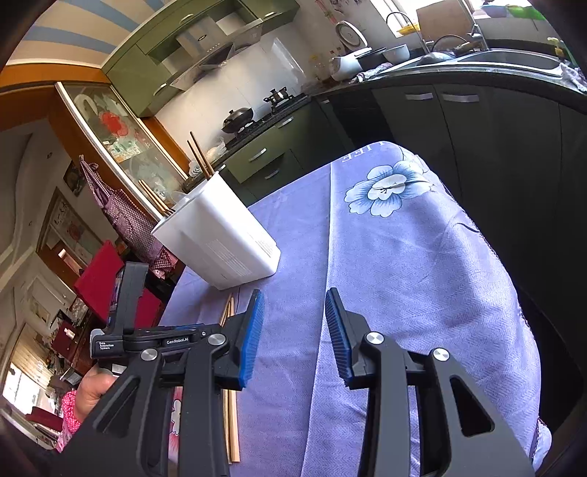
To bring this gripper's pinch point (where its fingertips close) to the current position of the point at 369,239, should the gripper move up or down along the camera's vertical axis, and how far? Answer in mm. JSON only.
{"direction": "up", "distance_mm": 39}

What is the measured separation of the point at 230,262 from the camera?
31.0 cm

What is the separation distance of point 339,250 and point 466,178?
2.081ft

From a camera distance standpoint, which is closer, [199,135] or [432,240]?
[432,240]

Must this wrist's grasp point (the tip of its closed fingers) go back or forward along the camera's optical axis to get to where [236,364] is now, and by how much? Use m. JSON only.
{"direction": "back", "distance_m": 0.059}

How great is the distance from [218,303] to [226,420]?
20.2 centimetres

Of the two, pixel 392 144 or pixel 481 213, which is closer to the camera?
pixel 392 144

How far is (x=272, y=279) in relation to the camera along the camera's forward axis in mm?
316

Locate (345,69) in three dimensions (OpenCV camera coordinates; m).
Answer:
(0.324, -1.047, 1.053)

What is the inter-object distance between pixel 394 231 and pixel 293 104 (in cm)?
169.2

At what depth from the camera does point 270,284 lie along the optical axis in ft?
1.016

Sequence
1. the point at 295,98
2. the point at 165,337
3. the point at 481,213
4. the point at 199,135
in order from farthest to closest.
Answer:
the point at 199,135
the point at 295,98
the point at 481,213
the point at 165,337

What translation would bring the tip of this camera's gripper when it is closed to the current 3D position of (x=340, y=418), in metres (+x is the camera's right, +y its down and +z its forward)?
(0.037, 0.103, 0.006)

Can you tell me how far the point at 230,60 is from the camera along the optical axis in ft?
5.298

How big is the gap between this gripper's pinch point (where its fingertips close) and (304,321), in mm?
114

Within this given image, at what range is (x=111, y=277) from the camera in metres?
0.988

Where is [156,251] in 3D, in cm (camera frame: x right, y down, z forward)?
(-85.9, 5.7, 125.5)

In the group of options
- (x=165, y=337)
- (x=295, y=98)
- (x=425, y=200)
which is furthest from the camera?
(x=295, y=98)

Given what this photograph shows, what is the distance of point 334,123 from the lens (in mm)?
1517

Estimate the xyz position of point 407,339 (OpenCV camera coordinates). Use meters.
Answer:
(0.094, 0.079, 0.153)

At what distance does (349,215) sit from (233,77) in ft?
7.218

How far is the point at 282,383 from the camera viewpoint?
18.9 cm

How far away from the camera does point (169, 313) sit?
44.1 centimetres

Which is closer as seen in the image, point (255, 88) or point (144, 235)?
point (144, 235)

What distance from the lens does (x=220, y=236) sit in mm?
275

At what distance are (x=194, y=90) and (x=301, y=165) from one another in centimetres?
135.4

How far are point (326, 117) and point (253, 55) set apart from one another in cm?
106.3
